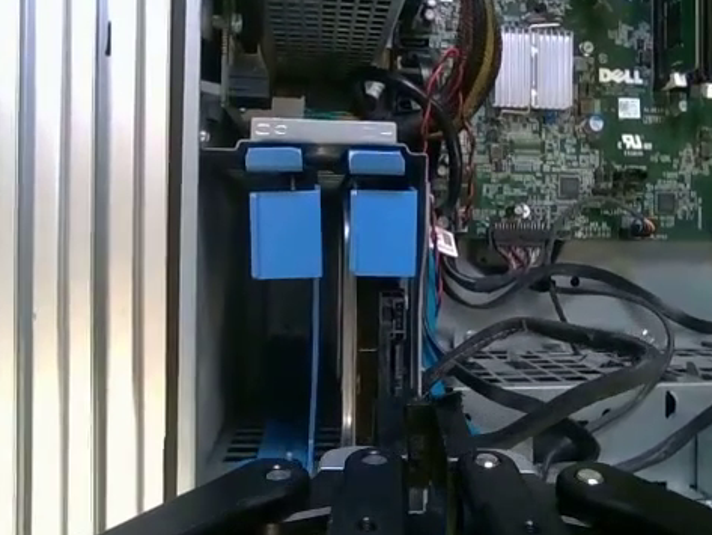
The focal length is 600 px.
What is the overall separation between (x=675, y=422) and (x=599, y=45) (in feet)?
0.670

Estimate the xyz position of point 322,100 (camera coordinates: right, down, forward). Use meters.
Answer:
(-0.017, -0.088, 0.310)

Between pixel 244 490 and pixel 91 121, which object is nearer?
pixel 244 490

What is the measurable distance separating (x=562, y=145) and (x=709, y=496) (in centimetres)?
18.4

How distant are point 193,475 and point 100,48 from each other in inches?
9.82

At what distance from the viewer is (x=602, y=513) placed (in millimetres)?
93

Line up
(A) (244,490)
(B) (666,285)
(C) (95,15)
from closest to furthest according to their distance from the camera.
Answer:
(A) (244,490) < (C) (95,15) < (B) (666,285)

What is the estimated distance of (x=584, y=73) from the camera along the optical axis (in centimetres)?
32.5

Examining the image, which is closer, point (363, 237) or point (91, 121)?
point (363, 237)

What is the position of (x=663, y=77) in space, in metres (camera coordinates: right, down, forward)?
(0.170, -0.105, 0.320)

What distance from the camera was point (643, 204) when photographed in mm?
333

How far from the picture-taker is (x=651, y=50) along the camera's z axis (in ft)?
1.078

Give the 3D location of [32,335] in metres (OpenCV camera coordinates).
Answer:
(-0.169, 0.035, 0.315)

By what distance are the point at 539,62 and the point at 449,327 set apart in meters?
0.154

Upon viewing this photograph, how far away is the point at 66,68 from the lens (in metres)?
0.316

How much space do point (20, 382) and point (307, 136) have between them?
0.762 feet

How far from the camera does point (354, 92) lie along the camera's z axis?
0.922 feet

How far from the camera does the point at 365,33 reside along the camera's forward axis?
0.240m

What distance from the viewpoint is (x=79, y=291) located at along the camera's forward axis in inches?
12.50

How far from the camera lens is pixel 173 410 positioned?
166 mm

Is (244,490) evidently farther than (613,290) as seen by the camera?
No

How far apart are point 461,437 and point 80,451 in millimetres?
262

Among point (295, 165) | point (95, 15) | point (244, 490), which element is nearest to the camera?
point (244, 490)
